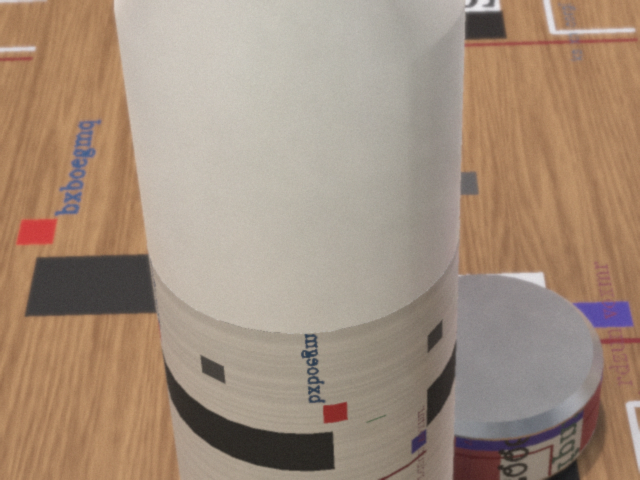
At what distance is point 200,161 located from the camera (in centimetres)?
38.2

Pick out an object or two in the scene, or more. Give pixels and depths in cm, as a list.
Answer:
- can (521,380): 56.1 cm

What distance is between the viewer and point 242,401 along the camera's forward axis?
433 millimetres

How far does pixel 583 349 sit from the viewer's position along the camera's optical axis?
1.876 ft

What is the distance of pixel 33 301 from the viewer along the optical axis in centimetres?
65.4

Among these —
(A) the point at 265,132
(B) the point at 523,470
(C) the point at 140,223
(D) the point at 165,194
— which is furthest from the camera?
(C) the point at 140,223

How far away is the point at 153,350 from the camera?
2.066ft

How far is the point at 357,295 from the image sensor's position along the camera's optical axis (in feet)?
1.331

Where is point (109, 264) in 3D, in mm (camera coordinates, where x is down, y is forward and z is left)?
(10, 670, 89)

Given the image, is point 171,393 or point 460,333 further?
point 460,333

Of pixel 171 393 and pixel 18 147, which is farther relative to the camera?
pixel 18 147

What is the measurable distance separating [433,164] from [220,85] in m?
0.063

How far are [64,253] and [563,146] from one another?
23.1 centimetres

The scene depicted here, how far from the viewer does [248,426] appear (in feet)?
1.440

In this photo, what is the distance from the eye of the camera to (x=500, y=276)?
1.980ft

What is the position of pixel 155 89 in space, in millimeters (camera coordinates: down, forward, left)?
(-36, 378, 39)

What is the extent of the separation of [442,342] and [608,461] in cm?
16.0
